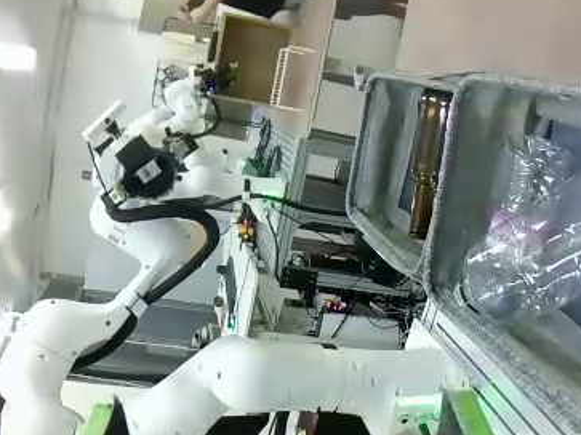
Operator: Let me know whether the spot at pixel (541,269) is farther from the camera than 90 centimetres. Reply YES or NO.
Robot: NO
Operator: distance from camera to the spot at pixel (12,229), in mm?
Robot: approximately 4045 millimetres
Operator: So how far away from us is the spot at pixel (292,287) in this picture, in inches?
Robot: approximately 91.1 inches
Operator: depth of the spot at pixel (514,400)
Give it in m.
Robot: approximately 0.744 metres
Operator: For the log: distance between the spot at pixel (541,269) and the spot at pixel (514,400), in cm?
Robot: approximately 34.8 centimetres
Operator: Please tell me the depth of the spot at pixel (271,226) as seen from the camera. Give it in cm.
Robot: approximately 229.1 centimetres
